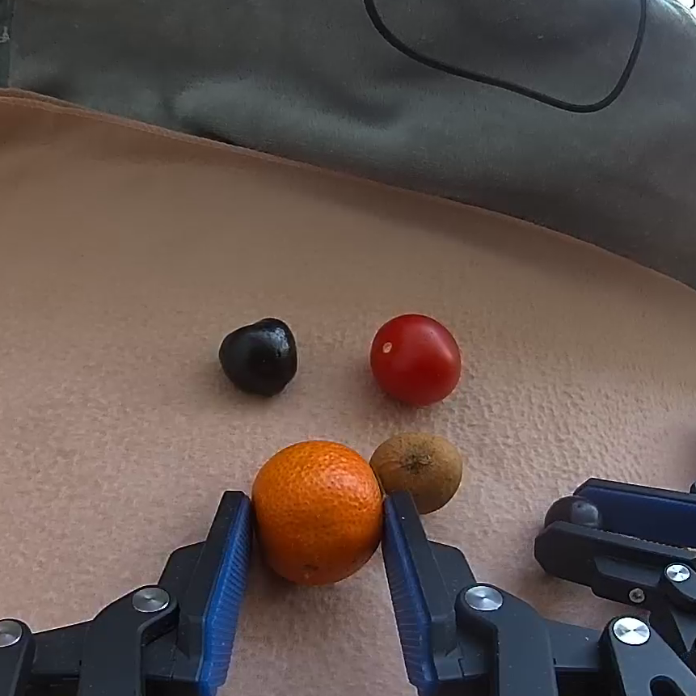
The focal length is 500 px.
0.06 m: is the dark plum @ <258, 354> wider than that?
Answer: Nope.
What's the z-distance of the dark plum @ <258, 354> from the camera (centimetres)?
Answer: 15.2 cm.
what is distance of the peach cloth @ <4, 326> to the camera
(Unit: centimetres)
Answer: 14.6 cm.
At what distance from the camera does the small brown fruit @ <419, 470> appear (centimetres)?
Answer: 13.6 cm.
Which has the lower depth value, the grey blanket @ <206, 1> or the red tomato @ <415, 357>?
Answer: The red tomato.
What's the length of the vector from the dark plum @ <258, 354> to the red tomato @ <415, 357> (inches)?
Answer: 2.0 in.
